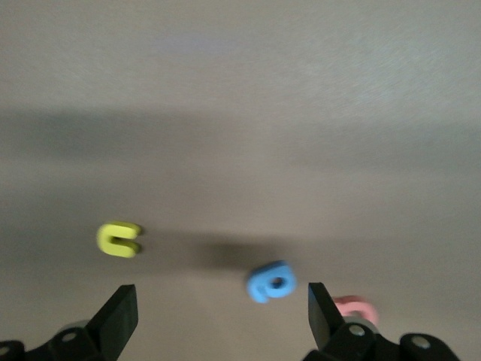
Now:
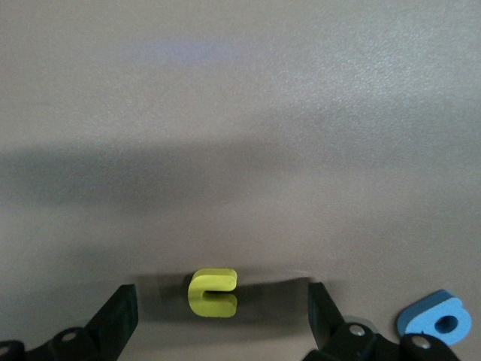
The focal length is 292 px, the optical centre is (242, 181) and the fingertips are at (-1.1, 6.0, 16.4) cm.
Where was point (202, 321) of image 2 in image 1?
[109, 257]
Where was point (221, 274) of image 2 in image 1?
[125, 226]
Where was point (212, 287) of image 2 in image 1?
[117, 234]
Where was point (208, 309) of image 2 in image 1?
[113, 249]
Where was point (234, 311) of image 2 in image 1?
[134, 254]
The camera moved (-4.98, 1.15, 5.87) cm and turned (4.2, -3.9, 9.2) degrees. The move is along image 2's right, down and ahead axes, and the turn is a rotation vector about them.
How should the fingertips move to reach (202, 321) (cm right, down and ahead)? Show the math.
Same point in image 1: (109, 257)
Lens distortion: small
Corrected for the turn = (109, 257) rotated by (-4.2, 3.9, -9.2) degrees = (145, 297)
Parallax in x = 145 - 202 = -57 px
Pixels from centre = 145 - 242 = -97 px
Depth = (focal length * move right - pixels from centre * move ahead) / parallax = (292 * (-4.98) - (-97) * 5.87) / (-57) = (-1454.16 - (-569.39)) / (-57) = -884.77 / (-57) = 15.5 cm
Right of the camera = (x - centre x) * depth / focal length = (202 - 242) * 15.5 / 292 = -2.1 cm
Down from the camera = (y - centre y) * depth / focal length = (321 - 181) * 15.5 / 292 = 7.4 cm
Offset = (right, down, depth) - fingertips = (-2.1, 7.4, 15.5) - (-1.1, 6.0, 16.4) = (-1.0, 1.4, -0.9) cm
Between the fingers? maybe
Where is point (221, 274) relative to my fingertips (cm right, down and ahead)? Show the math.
Same point in image 1: (125, 226)
Lens distortion: small
Corrected for the turn = (125, 226) rotated by (-4.2, 3.9, -9.2) degrees = (156, 263)
Parallax in x = 156 - 221 = -65 px
Pixels from centre = 156 - 242 = -86 px
Depth = (focal length * move right - pixels from centre * move ahead) / parallax = (292 * (-4.98) - (-86) * 5.87) / (-65) = (-1454.16 - (-504.82)) / (-65) = -949.34 / (-65) = 14.6 cm
Right of the camera = (x - centre x) * depth / focal length = (221 - 242) * 14.6 / 292 = -1.0 cm
Down from the camera = (y - centre y) * depth / focal length = (274 - 181) * 14.6 / 292 = 4.6 cm
Offset = (right, down, depth) - fingertips = (-1.0, 4.6, 14.6) - (-1.1, 6.0, 16.4) = (0.1, -1.4, -1.8) cm
Between the fingers? maybe
